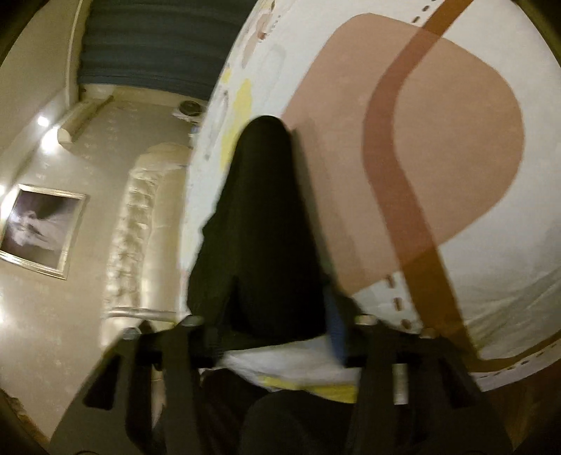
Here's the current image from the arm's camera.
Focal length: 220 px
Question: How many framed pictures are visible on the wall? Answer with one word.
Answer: One

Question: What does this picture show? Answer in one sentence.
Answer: A tilted view of a bedroom shows a dark cloth lying on a bed with a patterned sheet, with dark gripper fingers at the bottom edge and a framed picture on the wall in the background.

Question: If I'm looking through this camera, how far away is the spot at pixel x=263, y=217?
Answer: Maybe 130 millimetres.

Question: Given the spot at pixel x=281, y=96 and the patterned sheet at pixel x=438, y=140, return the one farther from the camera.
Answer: The spot at pixel x=281, y=96 lies farther out.

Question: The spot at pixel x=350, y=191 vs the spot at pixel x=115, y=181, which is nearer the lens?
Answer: The closer one is the spot at pixel x=350, y=191.

